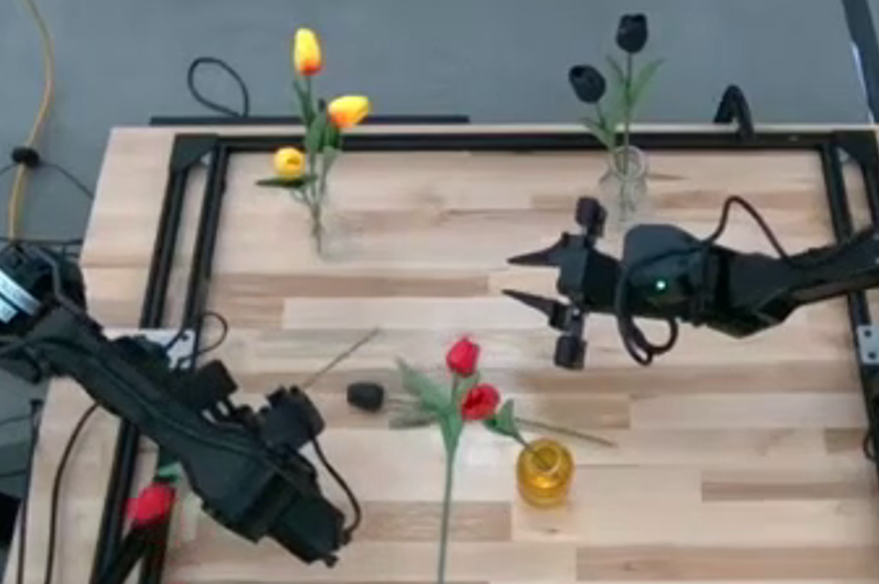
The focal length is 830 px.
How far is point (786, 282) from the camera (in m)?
0.78
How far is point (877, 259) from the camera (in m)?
0.72
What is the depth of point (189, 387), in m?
0.82
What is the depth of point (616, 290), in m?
0.85
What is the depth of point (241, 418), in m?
0.84
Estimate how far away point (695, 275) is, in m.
0.80
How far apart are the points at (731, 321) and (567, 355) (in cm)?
16.8
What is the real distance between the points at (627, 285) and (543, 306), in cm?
9.4
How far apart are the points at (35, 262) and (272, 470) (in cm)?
26.2
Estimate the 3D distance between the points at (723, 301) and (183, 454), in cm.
50.6
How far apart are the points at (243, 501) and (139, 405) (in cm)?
11.1
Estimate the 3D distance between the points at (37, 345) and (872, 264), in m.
0.68
